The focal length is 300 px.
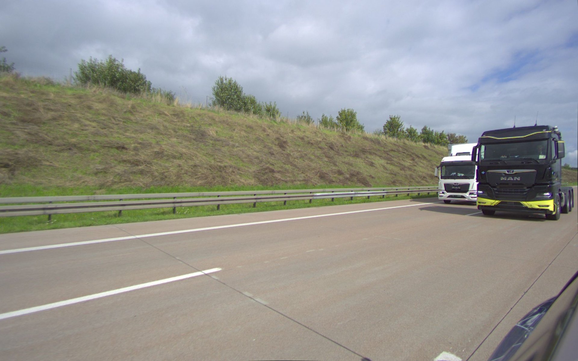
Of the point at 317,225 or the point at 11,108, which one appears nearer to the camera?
the point at 317,225

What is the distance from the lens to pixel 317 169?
87.0ft

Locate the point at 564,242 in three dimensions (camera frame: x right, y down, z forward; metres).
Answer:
(6.62, 1.50, 7.09)

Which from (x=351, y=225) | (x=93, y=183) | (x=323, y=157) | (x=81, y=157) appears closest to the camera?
(x=351, y=225)

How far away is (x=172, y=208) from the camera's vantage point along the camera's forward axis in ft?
40.2

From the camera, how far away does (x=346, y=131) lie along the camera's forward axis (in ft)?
139

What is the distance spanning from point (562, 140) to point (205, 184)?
1628 cm

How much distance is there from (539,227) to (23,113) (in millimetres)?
23921

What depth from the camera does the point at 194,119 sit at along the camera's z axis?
82.4 ft

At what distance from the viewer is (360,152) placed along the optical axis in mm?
36717

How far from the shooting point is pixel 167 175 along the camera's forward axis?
660 inches

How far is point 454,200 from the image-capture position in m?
21.5

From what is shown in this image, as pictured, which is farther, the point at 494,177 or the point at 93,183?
the point at 93,183

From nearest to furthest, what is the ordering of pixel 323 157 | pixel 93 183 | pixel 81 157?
pixel 93 183
pixel 81 157
pixel 323 157

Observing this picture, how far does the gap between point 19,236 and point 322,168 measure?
22160 millimetres

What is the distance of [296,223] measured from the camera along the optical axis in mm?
10050

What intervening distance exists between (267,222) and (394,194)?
55.1 feet

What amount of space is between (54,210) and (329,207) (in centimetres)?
1148

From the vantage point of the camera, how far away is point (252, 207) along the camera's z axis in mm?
14520

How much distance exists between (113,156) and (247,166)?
856 cm

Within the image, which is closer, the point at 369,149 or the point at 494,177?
the point at 494,177

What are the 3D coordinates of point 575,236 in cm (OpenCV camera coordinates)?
(755, 149, 778)

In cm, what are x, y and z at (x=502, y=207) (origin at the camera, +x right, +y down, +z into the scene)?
(856, 114, 1178)
